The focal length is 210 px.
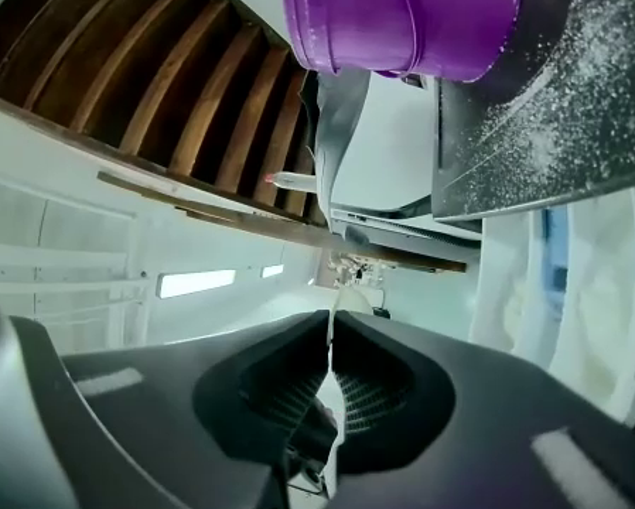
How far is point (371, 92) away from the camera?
1.185 feet

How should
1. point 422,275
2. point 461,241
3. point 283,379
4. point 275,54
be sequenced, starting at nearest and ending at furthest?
point 283,379 → point 461,241 → point 275,54 → point 422,275

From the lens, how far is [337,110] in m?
0.392

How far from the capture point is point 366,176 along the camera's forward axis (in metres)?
0.457

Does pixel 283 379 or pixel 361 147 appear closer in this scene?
pixel 283 379

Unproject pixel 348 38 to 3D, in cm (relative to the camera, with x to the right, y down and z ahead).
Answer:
(2.0, -15.7, 10.7)

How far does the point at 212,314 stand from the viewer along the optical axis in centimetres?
278.4

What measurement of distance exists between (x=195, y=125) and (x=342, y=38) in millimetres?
1179

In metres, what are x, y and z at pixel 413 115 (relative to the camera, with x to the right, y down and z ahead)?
(0.195, -0.276, 0.346)

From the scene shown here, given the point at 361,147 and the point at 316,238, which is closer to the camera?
the point at 361,147

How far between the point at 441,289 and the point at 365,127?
1883 millimetres

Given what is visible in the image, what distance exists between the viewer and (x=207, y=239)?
247.2 cm

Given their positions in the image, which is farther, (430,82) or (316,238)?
(316,238)

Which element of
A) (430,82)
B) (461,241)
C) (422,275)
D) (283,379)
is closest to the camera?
(283,379)

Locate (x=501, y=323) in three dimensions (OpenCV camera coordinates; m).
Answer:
(0.162, 0.071, 0.157)

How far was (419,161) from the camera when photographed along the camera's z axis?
0.387 metres

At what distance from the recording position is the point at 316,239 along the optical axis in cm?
157.2

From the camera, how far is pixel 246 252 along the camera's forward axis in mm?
3614

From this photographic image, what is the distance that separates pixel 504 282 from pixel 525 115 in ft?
0.484

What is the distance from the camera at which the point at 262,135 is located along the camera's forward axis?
1.223m

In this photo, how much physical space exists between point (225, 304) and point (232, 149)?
2642 mm

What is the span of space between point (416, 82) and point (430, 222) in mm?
361

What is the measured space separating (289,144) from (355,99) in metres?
1.097
